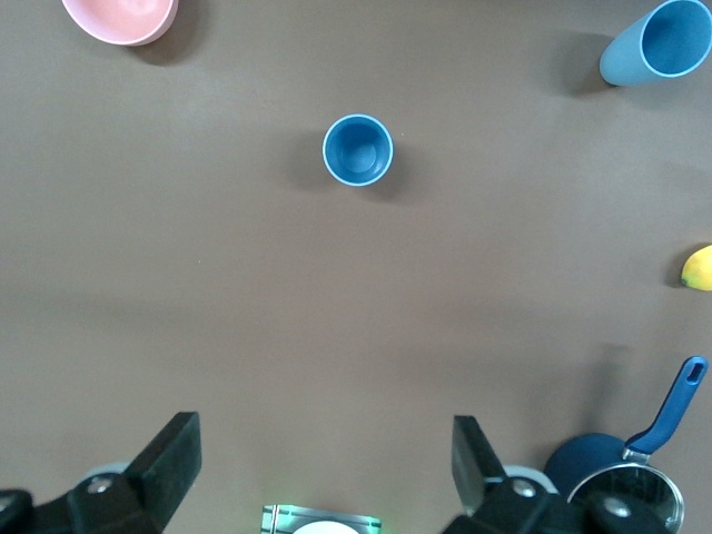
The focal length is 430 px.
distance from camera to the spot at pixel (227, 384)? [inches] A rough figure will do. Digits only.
26
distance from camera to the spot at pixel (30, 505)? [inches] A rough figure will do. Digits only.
4
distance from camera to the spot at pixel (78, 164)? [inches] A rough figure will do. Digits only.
23
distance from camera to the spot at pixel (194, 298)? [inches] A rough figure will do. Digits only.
25
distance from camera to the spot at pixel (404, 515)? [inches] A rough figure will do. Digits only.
28
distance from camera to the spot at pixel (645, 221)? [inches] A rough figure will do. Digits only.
24
